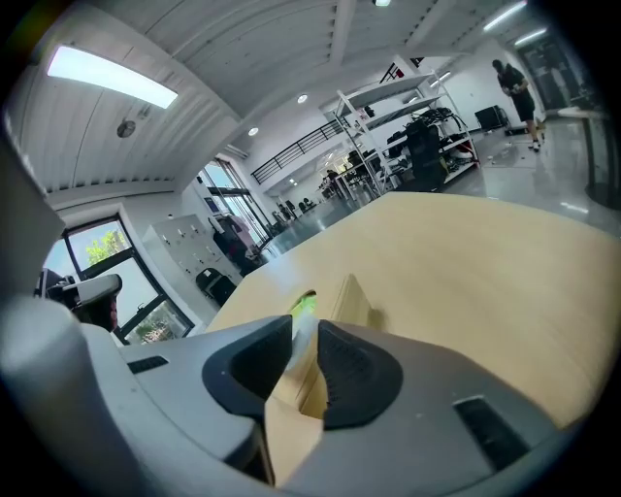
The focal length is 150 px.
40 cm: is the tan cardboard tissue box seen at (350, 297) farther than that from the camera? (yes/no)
No.
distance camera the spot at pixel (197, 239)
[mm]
1887 mm.
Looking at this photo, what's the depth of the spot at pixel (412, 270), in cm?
22.1 cm.
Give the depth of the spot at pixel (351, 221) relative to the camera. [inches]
25.0 in.
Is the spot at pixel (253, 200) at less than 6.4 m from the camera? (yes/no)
Yes.
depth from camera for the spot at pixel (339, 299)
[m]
0.154 m.
